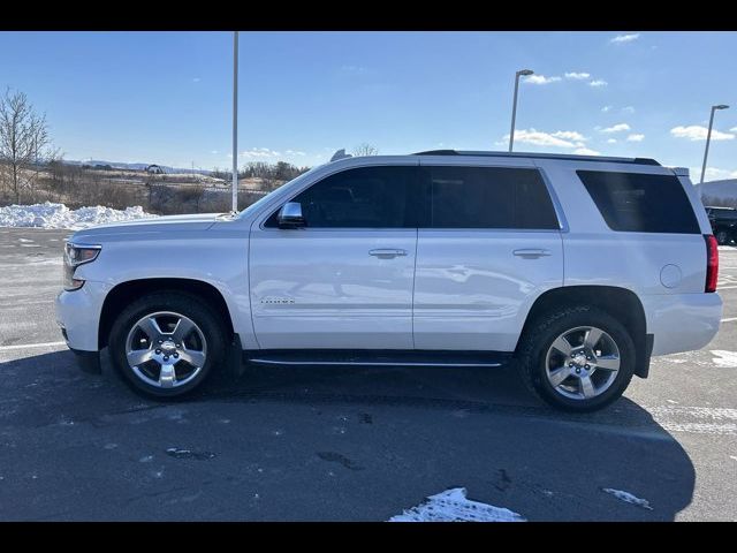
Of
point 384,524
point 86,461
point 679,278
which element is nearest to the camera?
point 384,524

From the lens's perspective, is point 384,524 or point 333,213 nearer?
point 384,524

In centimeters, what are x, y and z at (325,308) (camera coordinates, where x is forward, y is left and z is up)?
(389, 33, -25)

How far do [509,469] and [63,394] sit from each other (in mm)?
3492

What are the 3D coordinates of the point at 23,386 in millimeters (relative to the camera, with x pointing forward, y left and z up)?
(4191, 2876, -917)

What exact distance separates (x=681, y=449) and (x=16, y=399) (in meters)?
5.00

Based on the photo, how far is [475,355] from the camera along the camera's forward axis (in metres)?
4.05

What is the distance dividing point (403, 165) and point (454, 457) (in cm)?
223

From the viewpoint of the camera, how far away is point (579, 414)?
404 cm

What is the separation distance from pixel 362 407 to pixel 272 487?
1.24 m

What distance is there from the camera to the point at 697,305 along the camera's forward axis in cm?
393

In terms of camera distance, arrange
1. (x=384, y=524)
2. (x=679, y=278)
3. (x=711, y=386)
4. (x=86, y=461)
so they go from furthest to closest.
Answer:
1. (x=711, y=386)
2. (x=679, y=278)
3. (x=86, y=461)
4. (x=384, y=524)

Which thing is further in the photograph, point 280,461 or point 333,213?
point 333,213

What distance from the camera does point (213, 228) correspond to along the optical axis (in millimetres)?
3918

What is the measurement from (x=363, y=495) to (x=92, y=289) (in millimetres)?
2568

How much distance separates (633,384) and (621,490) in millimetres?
2071

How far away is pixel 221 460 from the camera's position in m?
3.20

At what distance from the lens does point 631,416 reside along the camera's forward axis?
4082 mm

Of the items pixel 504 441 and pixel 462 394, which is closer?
pixel 504 441

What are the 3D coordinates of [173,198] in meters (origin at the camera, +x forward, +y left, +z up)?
(27.00, 10.49, 4.18)

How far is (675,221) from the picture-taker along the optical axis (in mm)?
3994

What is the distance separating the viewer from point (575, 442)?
358 cm

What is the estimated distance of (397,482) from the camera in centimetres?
300
